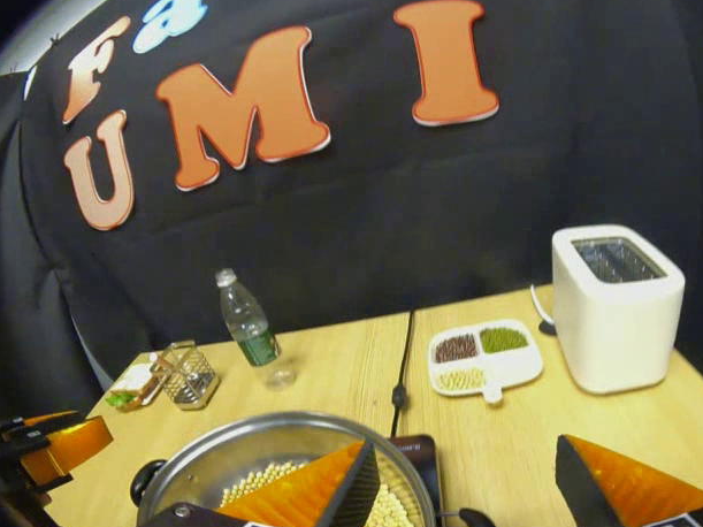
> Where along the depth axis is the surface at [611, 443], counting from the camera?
0.284 metres
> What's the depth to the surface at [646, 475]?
0.068 metres
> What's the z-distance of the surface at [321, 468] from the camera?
0.116 metres
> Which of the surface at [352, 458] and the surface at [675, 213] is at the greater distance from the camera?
The surface at [675, 213]
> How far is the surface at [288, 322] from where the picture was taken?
0.868 metres
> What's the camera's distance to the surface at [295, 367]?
0.673 metres
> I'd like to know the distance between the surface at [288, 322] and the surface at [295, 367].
0.208 metres
